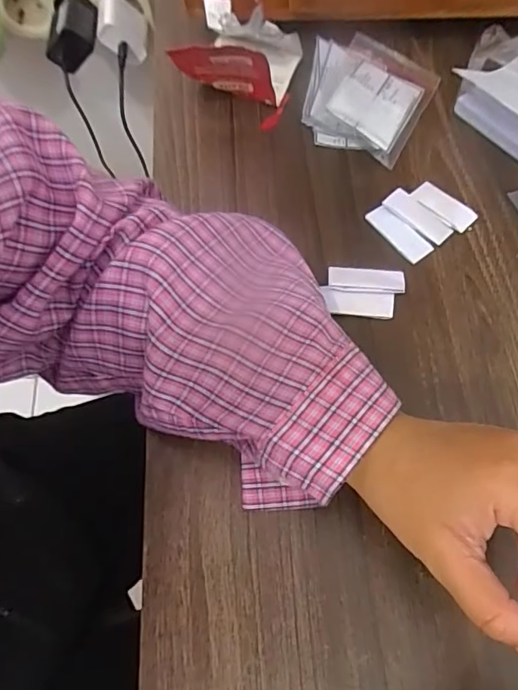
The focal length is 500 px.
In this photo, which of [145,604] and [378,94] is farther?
[378,94]

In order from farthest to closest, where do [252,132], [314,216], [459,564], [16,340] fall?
1. [252,132]
2. [314,216]
3. [16,340]
4. [459,564]

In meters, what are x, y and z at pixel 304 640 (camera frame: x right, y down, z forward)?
(0.023, 0.138, 0.224)

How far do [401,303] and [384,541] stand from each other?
13.8cm

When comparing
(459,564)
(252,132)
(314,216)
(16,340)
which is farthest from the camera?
(252,132)

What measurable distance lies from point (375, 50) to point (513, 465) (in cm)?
33.7

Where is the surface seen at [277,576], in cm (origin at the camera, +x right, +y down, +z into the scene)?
(1.1, 11.4, 23.9)

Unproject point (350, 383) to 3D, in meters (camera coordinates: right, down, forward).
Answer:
(0.042, 0.018, 0.217)

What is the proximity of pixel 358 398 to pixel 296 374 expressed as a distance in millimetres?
29

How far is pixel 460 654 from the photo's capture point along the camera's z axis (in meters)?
0.211

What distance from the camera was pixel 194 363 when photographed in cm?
23.4

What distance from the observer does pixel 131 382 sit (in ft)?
0.907

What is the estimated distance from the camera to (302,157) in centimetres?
36.0

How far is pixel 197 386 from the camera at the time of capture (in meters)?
0.238

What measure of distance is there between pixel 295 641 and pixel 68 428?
0.359 metres

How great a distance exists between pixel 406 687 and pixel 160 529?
138 mm

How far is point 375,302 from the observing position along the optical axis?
29.5cm

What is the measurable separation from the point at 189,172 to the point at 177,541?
243mm

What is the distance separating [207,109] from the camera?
388 millimetres

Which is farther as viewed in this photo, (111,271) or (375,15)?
(375,15)

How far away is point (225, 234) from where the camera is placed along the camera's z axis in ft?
0.880

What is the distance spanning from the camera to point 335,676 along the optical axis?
0.704 feet
